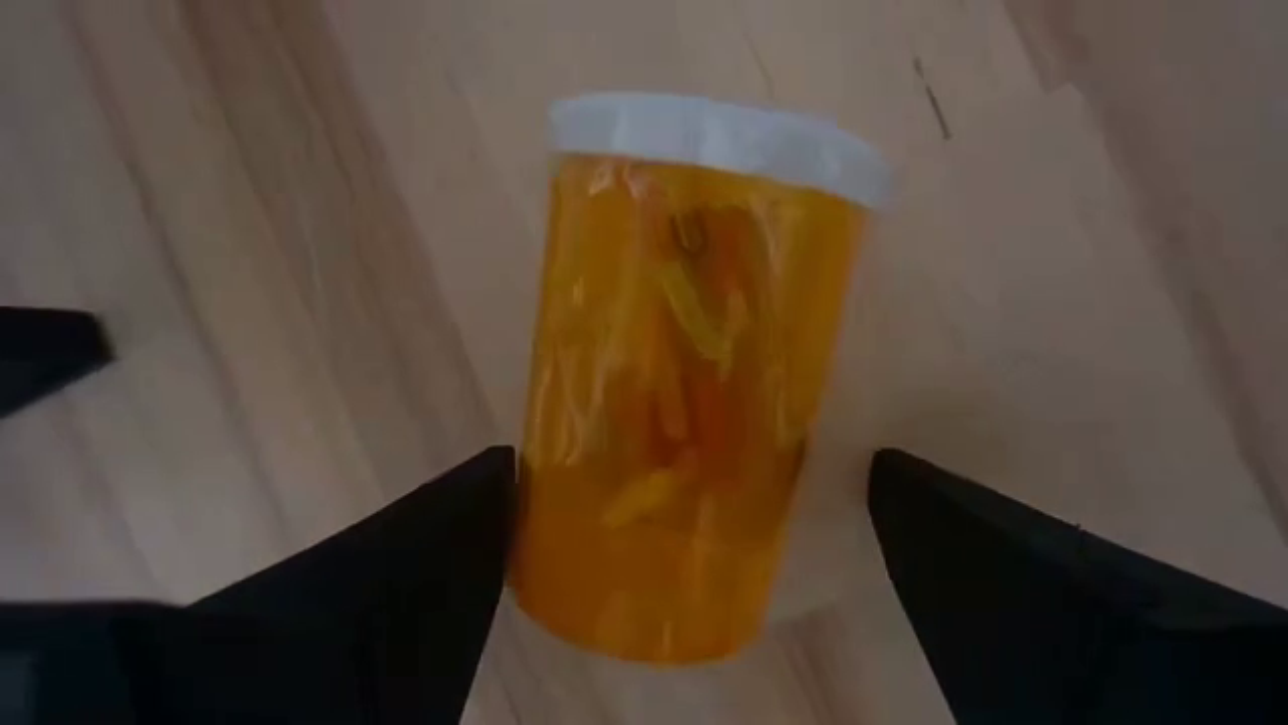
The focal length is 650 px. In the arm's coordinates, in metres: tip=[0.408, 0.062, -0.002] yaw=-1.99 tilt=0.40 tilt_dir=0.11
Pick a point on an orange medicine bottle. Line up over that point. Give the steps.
Orange medicine bottle: at (685, 363)
Where the gripper would land: (708, 482)
Offset right in the image ≈ 0.000 m
Offset up in the image ≈ 0.020 m
Image right, in the arm's axes = (cos(yaw), sin(yaw)) = (cos(-1.99), sin(-1.99)) = (-0.407, -0.913)
Image up, in the arm's axes = (-sin(yaw), cos(yaw)) = (0.913, -0.407)
Move = offset right × image right + offset up × image up = 0.000 × (-0.407, -0.913) + 0.020 × (0.913, -0.407) = (0.018, -0.008) m
Target = tip + move = (0.408, 0.062) + (0.018, -0.008) = (0.426, 0.054) m
Length of the move = √(0.018² + (-0.008)²) = 0.01970 m
Lined up before the move (within 0.02 m)? 0.01970 < 0.02, so yes
